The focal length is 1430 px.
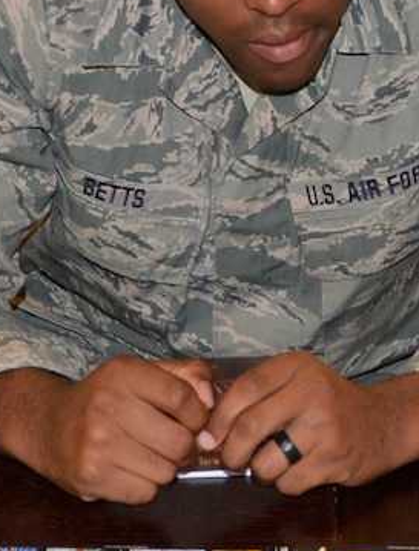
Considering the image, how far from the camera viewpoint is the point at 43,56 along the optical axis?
4.55 ft

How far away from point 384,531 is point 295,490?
8 cm

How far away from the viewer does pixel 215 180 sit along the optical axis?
1425mm

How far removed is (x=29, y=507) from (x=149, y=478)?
3.6 inches

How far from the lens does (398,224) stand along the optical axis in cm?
147

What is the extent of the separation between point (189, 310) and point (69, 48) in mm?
306

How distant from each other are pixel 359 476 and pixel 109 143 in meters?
0.49

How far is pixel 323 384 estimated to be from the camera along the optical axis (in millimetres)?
1081

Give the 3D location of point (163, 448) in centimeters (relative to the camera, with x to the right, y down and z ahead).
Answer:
(-3, 13, 106)

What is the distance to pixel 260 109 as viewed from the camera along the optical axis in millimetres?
1414

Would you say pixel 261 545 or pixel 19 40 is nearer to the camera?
pixel 261 545

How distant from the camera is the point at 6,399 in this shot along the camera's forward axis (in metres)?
1.15

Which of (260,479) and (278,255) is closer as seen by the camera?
(260,479)

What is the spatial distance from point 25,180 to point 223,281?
24 cm

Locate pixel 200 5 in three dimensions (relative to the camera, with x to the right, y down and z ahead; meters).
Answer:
(-0.01, -0.24, 1.26)

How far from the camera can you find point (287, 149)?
4.69 feet

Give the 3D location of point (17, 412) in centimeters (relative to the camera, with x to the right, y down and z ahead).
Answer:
(-15, 11, 113)

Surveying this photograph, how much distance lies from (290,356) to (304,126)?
39 centimetres

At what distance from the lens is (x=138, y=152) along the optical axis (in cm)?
141

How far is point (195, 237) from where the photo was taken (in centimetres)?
144

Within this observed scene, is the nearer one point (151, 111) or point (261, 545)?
point (261, 545)
